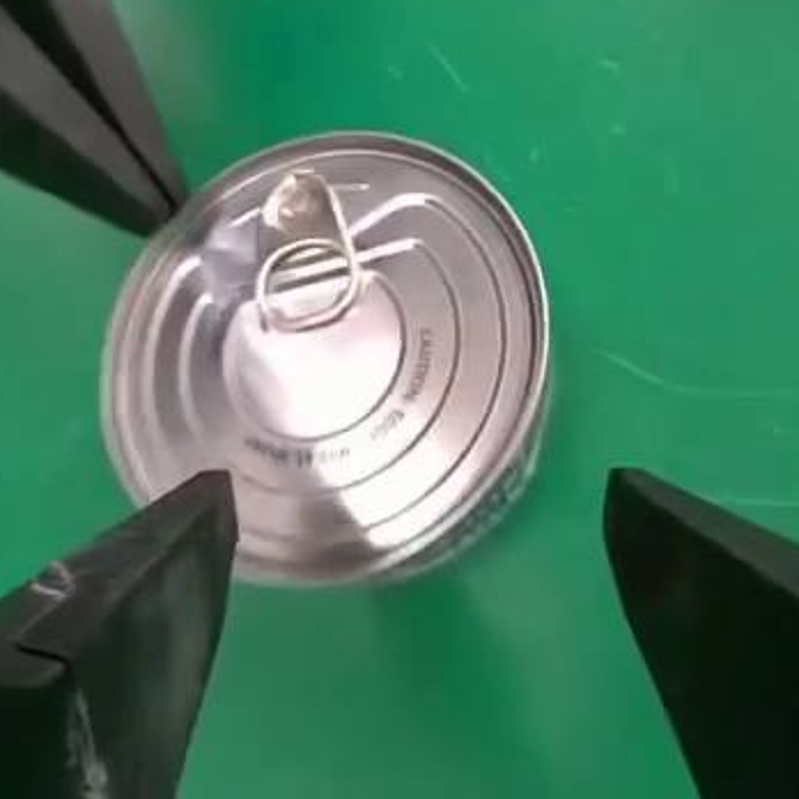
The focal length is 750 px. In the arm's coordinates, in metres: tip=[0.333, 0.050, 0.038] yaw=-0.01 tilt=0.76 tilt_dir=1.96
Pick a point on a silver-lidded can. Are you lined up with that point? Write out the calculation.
Silver-lidded can: at (327, 352)
Going straight down, the gripper lands at: (495, 544)
Error right in the picture: about -0.021 m
Error up in the picture: about 0.031 m
Picture right, in the arm's axes = (cos(yaw), sin(yaw)) = (cos(-0.01), sin(-0.01)) = (1.000, -0.010)
Picture up, in the arm's axes = (-sin(yaw), cos(yaw)) = (0.010, 1.000)
Move = error right * picture right + error up * picture up = -0.021 * (1.000, -0.010) + 0.031 * (0.010, 1.000) = (-0.021, 0.031) m
Target = tip + move = (0.333, 0.050) + (-0.021, 0.031) = (0.312, 0.081) m
Distance to move = sqrt((-0.021)^2 + 0.031^2) = 0.037 m
Lined up (within 0.02 m)? 0.037 >= 0.02, so no
